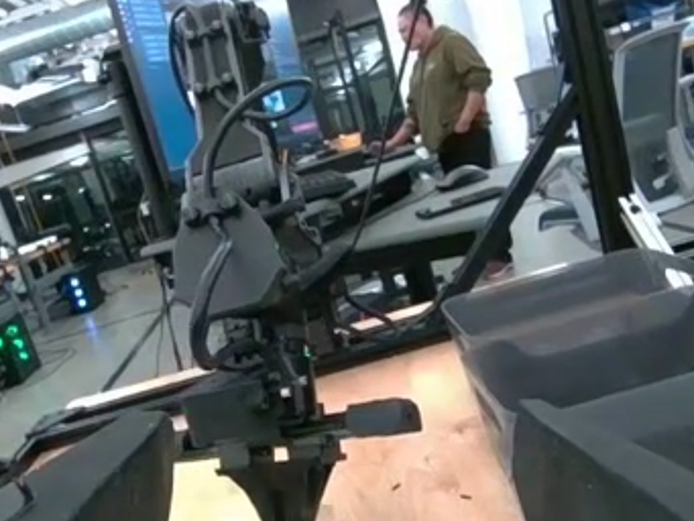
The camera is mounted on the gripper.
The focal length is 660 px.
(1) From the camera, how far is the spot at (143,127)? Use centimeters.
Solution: approximately 128.8 cm
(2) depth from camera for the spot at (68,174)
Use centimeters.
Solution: approximately 515.3 cm
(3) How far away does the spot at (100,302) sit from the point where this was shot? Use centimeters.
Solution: approximately 527.9 cm
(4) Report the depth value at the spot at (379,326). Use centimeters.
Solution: approximately 82.6 cm
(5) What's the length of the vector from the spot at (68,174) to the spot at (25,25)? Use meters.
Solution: approximately 1.191 m
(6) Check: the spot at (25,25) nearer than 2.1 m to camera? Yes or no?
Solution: no
